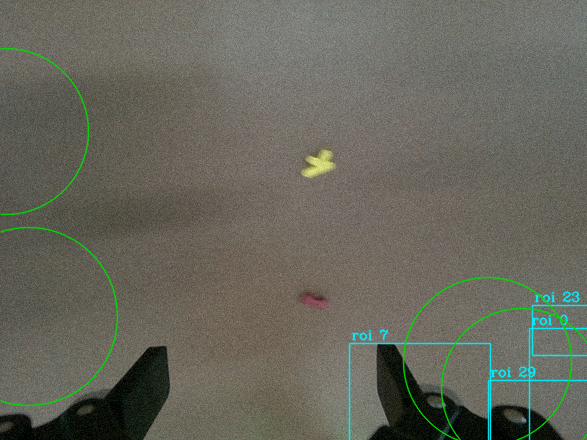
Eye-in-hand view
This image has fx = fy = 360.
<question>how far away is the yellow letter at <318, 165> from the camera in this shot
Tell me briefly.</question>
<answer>About 38 centimetres from the camera.</answer>
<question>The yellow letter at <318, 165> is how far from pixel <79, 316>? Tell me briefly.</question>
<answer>It comes to 32 centimetres.</answer>
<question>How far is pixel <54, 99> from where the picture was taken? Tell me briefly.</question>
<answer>Maybe 31 centimetres.</answer>
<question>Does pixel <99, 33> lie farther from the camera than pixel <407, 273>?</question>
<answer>No</answer>
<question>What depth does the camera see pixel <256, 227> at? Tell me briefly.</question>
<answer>It's roughly 40 centimetres from the lens.</answer>
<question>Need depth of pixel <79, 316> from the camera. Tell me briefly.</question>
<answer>Pixel <79, 316> sits about 40 centimetres away.</answer>
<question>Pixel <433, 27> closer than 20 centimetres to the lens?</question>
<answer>No</answer>
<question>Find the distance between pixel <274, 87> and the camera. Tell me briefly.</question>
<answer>The camera is 34 centimetres from pixel <274, 87>.</answer>
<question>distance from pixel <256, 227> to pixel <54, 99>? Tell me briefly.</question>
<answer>Estimated: 22 centimetres.</answer>
